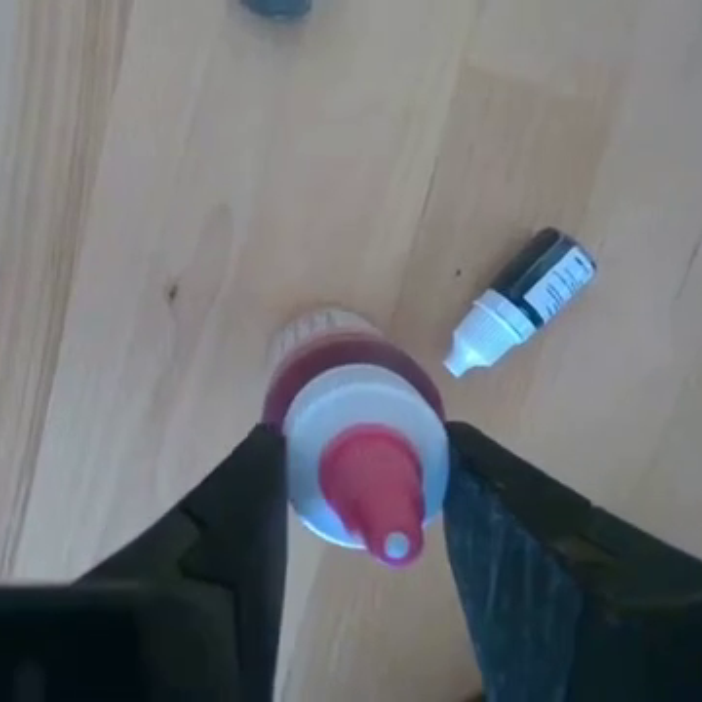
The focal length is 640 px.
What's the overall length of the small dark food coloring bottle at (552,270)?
4.8 cm.
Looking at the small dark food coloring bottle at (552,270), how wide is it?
1.7 cm.
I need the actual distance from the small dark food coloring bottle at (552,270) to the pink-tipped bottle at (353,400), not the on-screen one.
10.3 cm.
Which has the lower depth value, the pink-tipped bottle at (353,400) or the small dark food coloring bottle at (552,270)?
The pink-tipped bottle.
